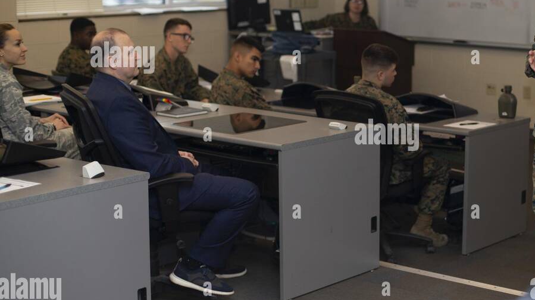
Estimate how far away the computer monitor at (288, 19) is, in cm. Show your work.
Edge pixels: (274, 20), (302, 20)
True size ≈ 26.2 cm
Apparent size = 302 - 274 = 28 px
Focal length ≈ 880 px
Distance = focal length × true size / apparent size = 880 × 26.2 / 28 = 823.4 cm
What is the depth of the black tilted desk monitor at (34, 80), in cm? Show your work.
Edge pixels: (13, 73), (61, 85)
True size ≈ 31.2 cm
Apparent size = √((61 - 13)² + (85 - 73)²) = 49 px
Distance = focal length × true size / apparent size = 880 × 31.2 / 49 = 560.3 cm
